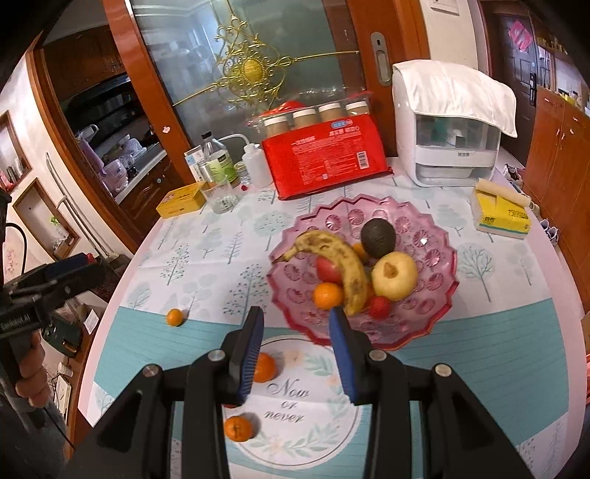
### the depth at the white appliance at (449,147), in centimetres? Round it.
about 36 cm

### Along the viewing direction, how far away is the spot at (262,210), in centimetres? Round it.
about 55 cm

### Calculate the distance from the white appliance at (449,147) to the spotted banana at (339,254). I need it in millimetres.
about 367 mm

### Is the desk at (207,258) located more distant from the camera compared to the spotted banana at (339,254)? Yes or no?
yes

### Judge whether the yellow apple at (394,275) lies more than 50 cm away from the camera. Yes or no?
no

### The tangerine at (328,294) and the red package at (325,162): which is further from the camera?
the red package

